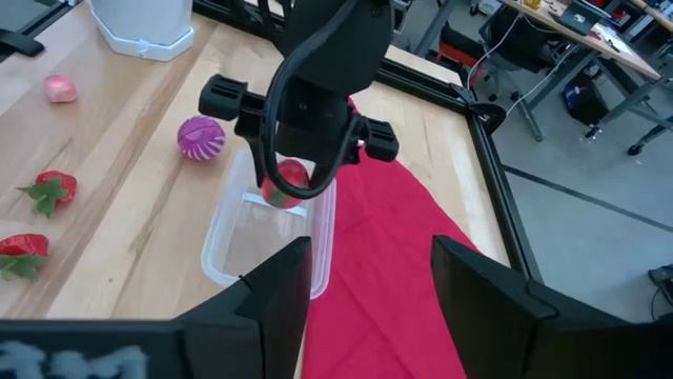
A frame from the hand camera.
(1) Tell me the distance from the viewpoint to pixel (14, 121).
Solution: 36.3 cm from the camera.
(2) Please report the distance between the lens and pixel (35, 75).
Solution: Looks like 40.7 cm.
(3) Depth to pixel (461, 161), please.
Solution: Looks like 63.9 cm.
